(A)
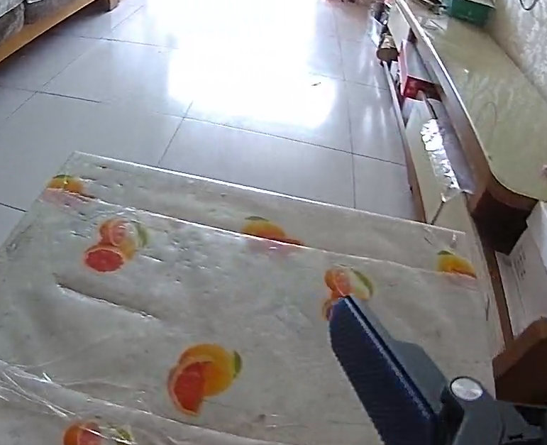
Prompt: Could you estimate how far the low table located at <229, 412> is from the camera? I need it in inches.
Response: 13 inches

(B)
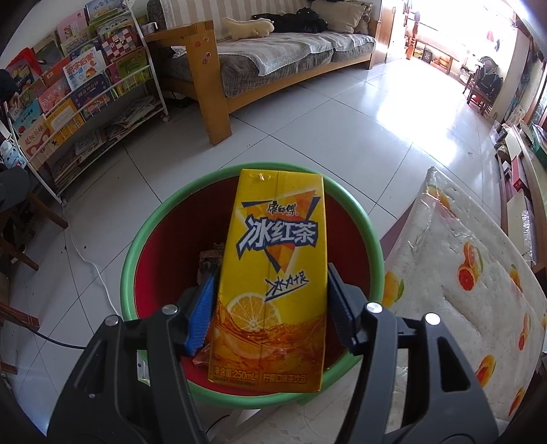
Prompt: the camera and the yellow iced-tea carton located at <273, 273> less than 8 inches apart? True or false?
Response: true

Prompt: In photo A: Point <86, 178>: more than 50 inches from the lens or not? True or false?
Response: false

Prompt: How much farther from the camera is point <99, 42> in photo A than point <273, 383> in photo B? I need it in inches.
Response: 68 inches

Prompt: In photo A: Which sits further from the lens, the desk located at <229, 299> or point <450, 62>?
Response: point <450, 62>

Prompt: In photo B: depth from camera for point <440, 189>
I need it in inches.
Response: 10 inches

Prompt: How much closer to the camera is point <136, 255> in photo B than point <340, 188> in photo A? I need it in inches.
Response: 45 inches

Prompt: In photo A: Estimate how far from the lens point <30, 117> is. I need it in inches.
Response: 51 inches

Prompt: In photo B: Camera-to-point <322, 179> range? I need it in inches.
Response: 5 inches

